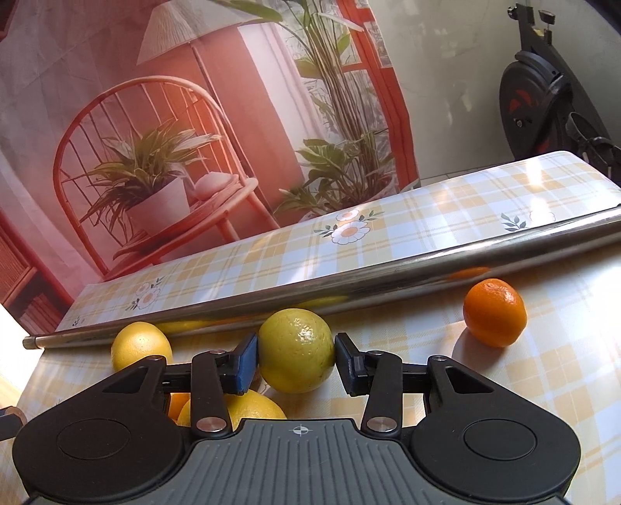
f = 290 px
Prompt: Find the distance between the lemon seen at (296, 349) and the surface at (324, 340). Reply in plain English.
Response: About 15 millimetres.

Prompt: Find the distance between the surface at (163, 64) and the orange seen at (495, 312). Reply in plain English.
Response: About 647 millimetres.

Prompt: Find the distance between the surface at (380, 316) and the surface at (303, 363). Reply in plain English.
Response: About 86 millimetres.

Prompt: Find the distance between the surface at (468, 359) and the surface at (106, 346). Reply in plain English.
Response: About 380 millimetres.

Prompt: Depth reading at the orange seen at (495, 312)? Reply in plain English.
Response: It's about 126 millimetres away.

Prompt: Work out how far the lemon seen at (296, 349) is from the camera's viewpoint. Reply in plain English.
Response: Maybe 126 millimetres.

